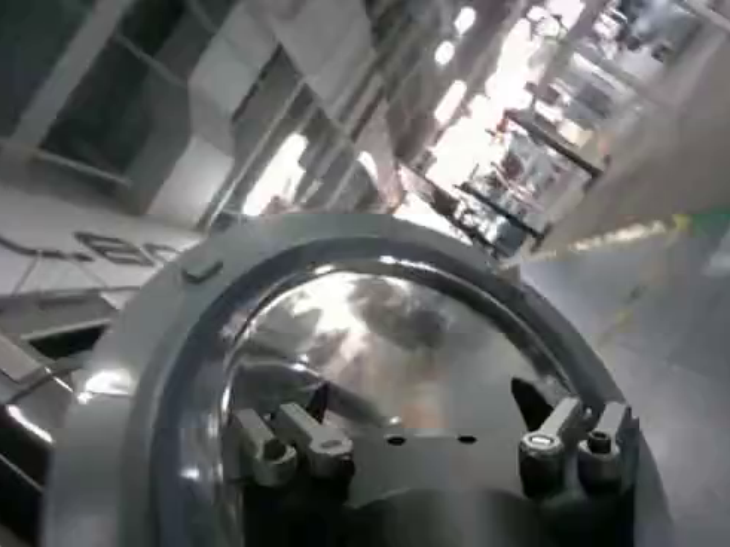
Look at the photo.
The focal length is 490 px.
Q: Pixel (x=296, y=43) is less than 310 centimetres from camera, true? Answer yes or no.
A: No
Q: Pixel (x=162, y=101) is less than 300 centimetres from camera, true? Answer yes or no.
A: No
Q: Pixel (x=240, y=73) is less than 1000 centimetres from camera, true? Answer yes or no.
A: Yes
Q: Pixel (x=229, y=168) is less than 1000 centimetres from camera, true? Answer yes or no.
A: Yes
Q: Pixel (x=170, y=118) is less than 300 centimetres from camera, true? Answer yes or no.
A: No
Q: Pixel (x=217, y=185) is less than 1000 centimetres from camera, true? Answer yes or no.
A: Yes
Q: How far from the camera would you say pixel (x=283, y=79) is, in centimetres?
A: 636
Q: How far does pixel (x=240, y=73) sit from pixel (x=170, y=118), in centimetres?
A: 107
